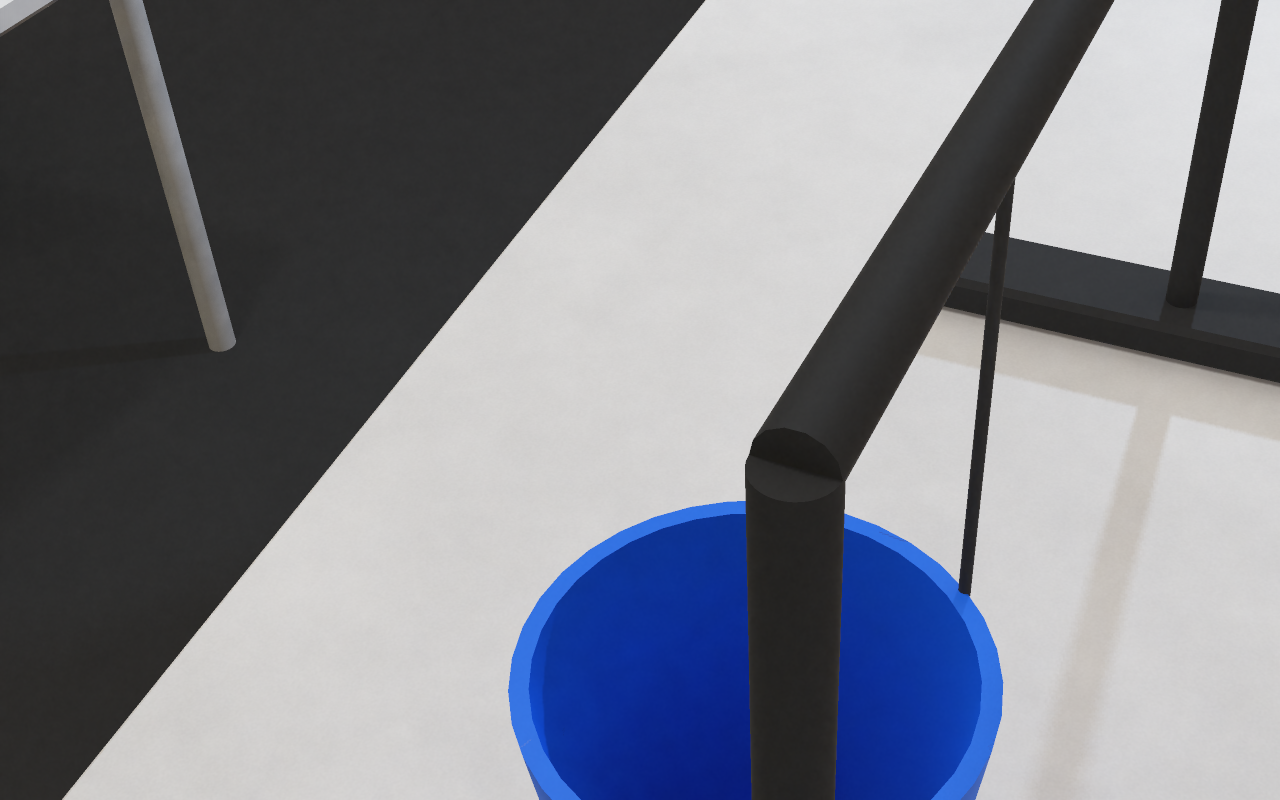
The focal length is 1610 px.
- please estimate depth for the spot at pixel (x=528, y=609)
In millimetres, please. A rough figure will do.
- Estimated at 408mm.
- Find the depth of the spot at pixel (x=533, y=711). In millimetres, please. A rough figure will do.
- The depth is 234mm.
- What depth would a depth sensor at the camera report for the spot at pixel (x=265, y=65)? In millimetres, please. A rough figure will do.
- 2155mm, roughly.
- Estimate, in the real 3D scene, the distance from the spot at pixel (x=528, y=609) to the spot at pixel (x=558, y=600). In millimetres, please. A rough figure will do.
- I get 162mm.
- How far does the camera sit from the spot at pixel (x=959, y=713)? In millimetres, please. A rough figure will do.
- The spot at pixel (x=959, y=713) sits about 244mm away.
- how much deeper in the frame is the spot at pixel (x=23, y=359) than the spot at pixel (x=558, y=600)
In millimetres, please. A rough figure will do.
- About 1435mm.
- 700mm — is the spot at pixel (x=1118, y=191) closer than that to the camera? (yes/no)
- yes
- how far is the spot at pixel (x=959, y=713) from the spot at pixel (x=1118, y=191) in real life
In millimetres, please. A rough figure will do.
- Roughly 336mm in a straight line.
